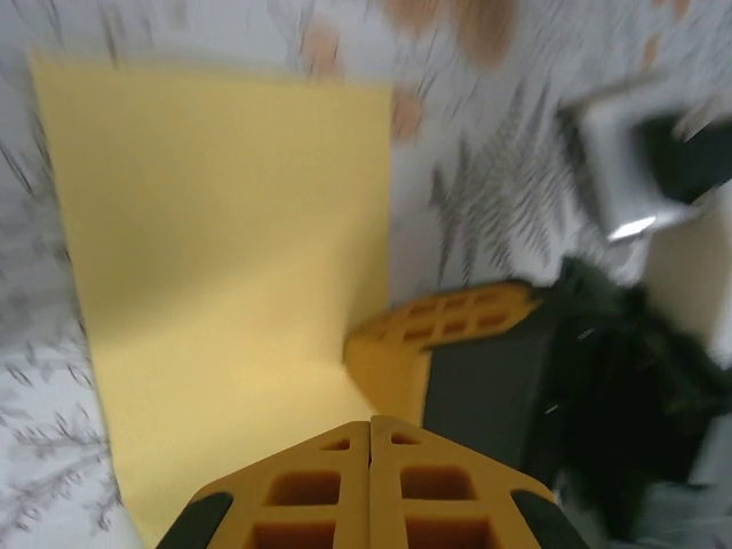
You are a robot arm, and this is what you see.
- In this image, which is closer: the point at (55, 111) or the paper @ (217, 240)?
(1) the point at (55, 111)
(2) the paper @ (217, 240)
- (1) the point at (55, 111)
- Where along the depth axis is the point at (596, 349), counting from the camera?
(1) 126 mm
(2) 227 mm
- (1) 126 mm
- How much distance separates the camera from the point at (52, 452)?
(1) 49 mm
(2) 106 mm
(3) 228 mm
(4) 491 mm
- (2) 106 mm
- How far back from the lens is the point at (120, 517)?
(1) 121 mm
(2) 64 mm
(3) 34 mm
(4) 230 mm
- (1) 121 mm
